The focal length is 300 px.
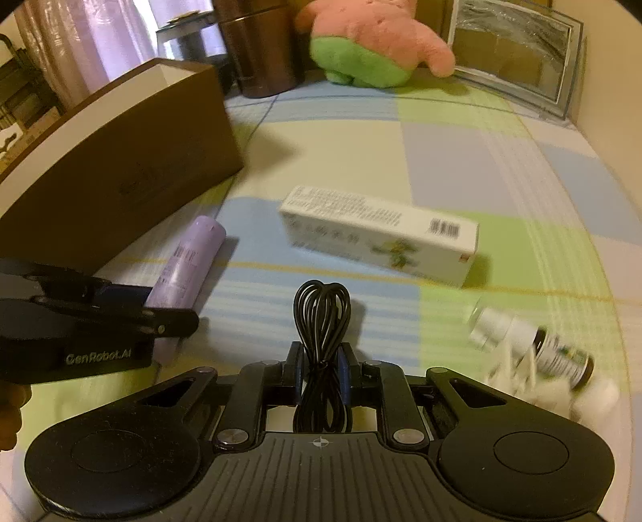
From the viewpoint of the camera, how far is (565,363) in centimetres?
12.1

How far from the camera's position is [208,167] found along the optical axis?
0.263m

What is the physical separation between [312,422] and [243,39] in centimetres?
45.9

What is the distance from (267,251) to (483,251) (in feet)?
0.526

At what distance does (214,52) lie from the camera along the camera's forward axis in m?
0.367

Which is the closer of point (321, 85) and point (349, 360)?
point (349, 360)

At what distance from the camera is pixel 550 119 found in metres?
0.292

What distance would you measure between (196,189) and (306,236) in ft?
0.467

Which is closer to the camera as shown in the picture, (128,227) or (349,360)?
(349,360)

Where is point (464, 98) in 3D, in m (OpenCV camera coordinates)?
(0.201, -0.247, 0.327)

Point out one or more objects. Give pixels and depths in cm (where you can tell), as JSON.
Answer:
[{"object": "white carton", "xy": [381, 237], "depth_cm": 17.5}, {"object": "black cable", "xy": [321, 321]}]

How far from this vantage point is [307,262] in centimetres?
21.2

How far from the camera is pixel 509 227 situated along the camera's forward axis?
0.205 metres

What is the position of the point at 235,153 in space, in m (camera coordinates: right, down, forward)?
(-0.083, -0.123, 0.272)

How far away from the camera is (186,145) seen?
0.231 metres

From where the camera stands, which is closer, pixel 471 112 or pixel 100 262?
pixel 100 262

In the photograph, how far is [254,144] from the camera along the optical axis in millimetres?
313

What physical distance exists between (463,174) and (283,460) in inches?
10.71
